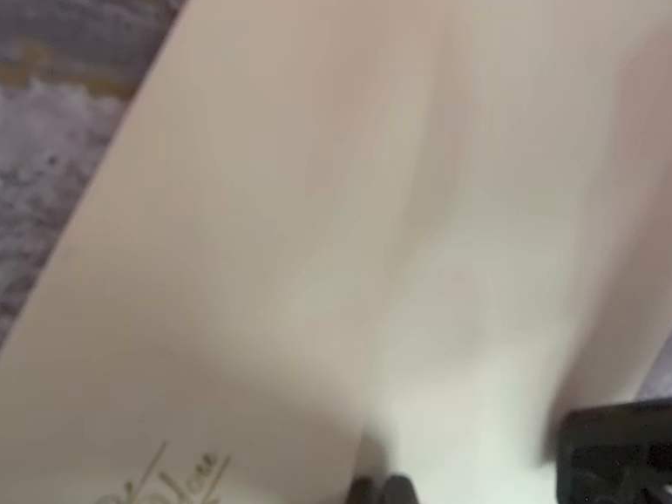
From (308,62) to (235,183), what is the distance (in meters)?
0.017

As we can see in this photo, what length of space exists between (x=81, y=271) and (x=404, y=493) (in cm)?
5.5

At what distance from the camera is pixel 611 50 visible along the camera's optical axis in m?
0.091

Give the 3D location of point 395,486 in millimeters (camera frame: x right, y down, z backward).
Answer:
(9, 33, -94)

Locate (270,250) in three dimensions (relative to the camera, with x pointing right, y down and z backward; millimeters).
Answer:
(-9, -1, -81)

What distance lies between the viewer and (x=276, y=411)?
0.293 ft

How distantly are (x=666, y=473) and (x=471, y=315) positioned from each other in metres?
0.039

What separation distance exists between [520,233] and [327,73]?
43 millimetres

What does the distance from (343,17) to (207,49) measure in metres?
0.018

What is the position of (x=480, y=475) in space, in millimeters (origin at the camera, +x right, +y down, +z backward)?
(27, 38, -111)

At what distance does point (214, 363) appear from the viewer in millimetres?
83

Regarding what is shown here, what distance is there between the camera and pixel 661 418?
9.6 cm

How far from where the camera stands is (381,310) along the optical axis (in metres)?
0.090

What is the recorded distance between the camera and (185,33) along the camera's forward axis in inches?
2.68

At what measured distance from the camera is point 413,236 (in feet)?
0.289

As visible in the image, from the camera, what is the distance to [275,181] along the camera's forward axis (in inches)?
3.05

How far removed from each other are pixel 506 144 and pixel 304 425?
0.166 ft

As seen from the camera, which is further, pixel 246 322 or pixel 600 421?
pixel 600 421

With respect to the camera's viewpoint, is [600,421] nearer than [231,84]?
No

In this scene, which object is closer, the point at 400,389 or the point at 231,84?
the point at 231,84

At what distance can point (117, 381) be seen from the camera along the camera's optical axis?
0.261ft
